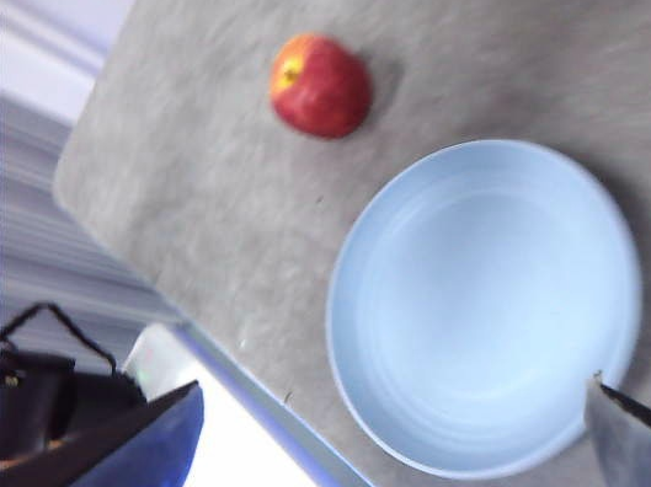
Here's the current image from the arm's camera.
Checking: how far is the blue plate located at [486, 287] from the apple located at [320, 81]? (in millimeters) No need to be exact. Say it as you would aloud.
One hundred ninety millimetres.

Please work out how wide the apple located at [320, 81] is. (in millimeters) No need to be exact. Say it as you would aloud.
Seventy-four millimetres.

